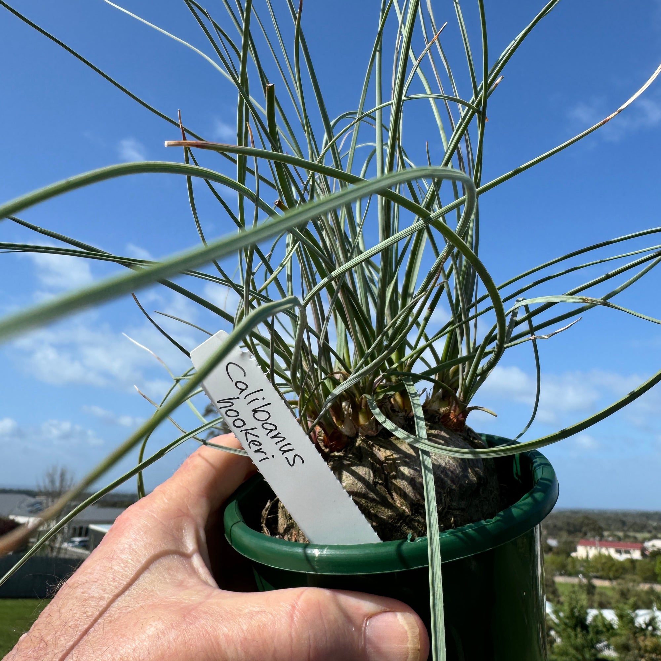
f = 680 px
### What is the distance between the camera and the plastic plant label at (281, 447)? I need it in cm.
28.2 centimetres

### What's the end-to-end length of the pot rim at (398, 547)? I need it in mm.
123 millimetres

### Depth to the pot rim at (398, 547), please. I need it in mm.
257 millimetres

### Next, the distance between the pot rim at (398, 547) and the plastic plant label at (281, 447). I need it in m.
0.062 metres

